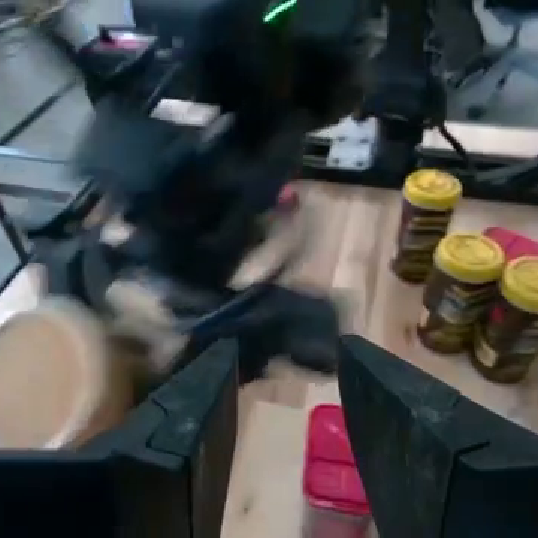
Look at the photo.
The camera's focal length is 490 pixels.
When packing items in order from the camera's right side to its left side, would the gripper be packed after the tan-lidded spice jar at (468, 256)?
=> yes
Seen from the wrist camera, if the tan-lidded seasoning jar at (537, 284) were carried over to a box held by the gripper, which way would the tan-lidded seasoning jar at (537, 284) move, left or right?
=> left
